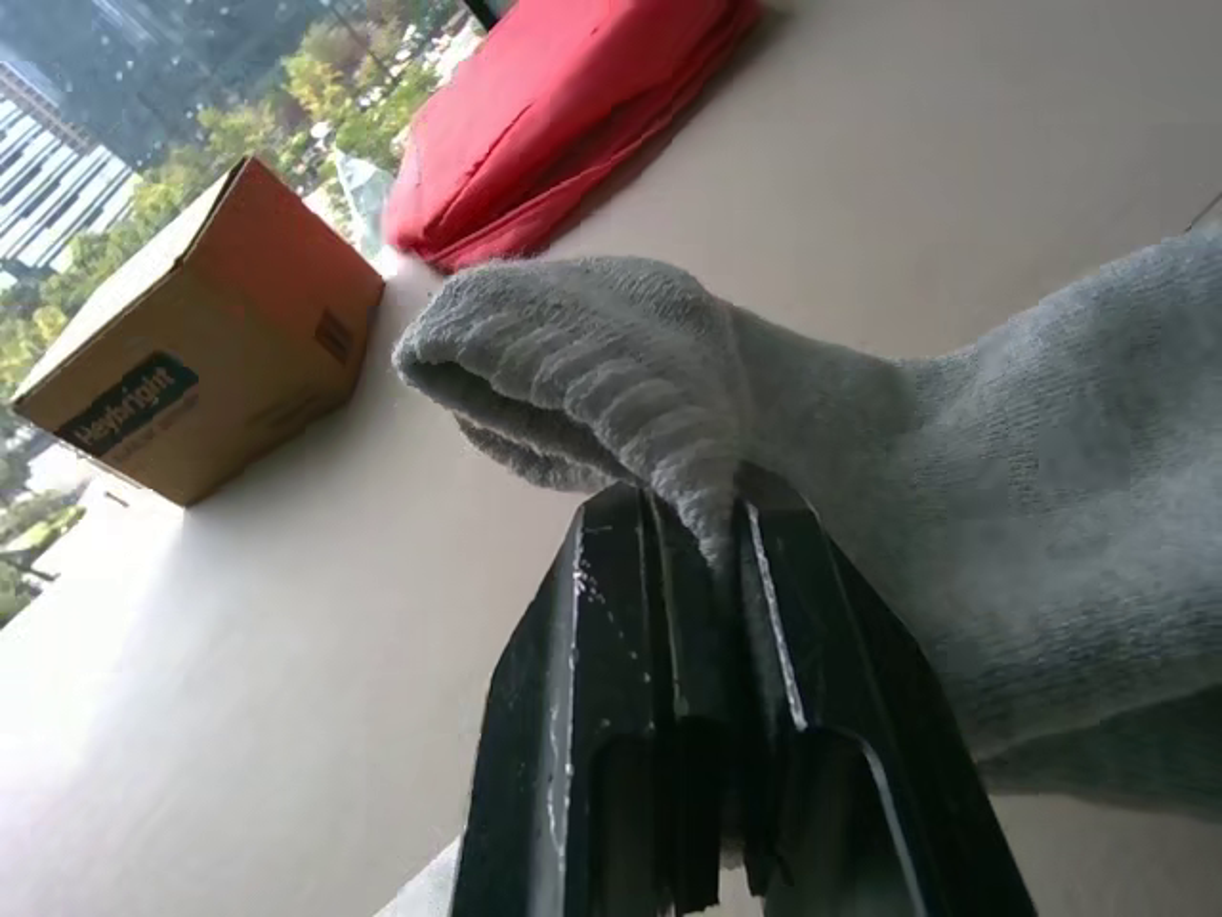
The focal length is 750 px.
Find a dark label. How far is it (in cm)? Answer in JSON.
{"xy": [146, 390], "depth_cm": 34.7}
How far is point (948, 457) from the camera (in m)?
0.11
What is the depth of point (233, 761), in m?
0.24
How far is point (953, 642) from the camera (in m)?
0.08
